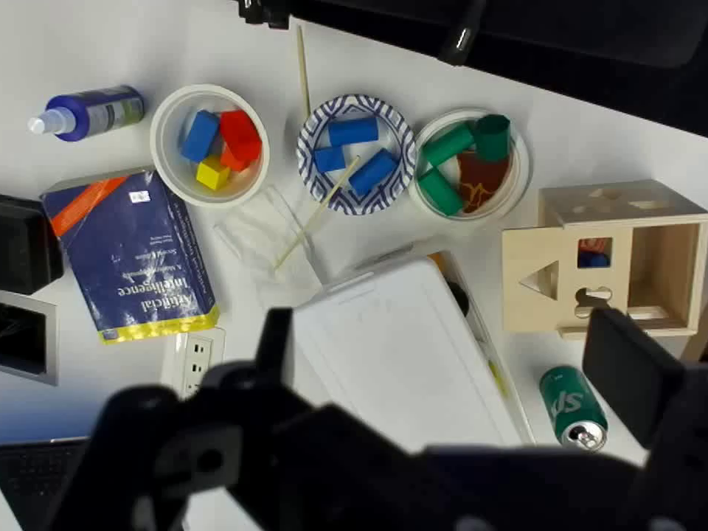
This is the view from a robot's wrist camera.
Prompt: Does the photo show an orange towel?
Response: No.

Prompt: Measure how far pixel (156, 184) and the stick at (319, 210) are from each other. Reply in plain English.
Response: The 3D distance between pixel (156, 184) and the stick at (319, 210) comes to 218mm.

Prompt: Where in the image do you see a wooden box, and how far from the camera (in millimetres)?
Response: (622, 270), 604mm

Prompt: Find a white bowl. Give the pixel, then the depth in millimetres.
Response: (160, 139), 685mm

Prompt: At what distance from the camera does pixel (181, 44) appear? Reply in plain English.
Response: The camera sees pixel (181, 44) at a depth of 677mm.

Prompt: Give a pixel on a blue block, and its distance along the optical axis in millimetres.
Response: (200, 136), 678mm

